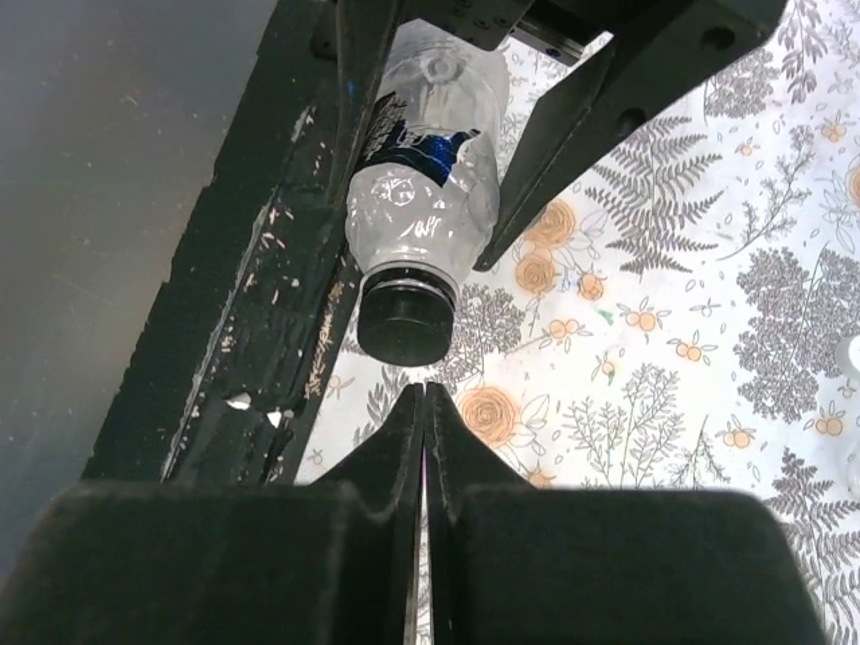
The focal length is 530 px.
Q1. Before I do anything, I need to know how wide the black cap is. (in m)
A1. In reality, the black cap is 0.028 m wide.

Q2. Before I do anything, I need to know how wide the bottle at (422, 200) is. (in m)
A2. In reality, the bottle at (422, 200) is 0.051 m wide.

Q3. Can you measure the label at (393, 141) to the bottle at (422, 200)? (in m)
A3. distance from the label at (393, 141) to the bottle at (422, 200) is roughly 0.026 m

